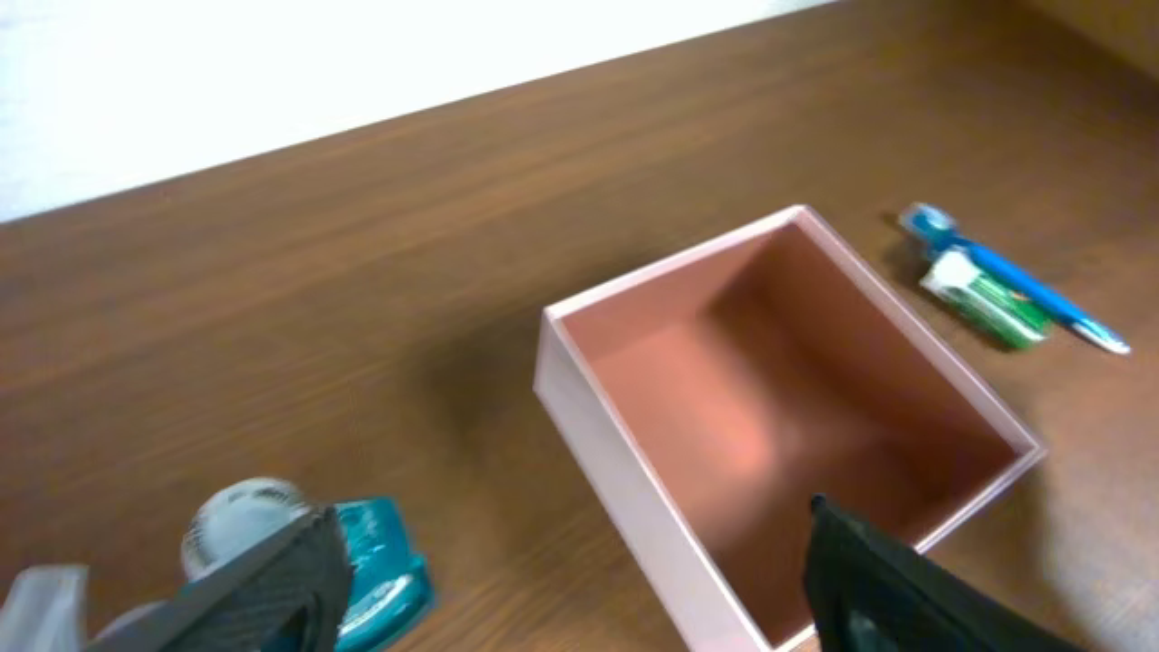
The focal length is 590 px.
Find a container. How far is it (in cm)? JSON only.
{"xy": [750, 386], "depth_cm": 41.0}
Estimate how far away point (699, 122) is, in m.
0.571
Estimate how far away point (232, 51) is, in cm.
41.5
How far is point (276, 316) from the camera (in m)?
0.402
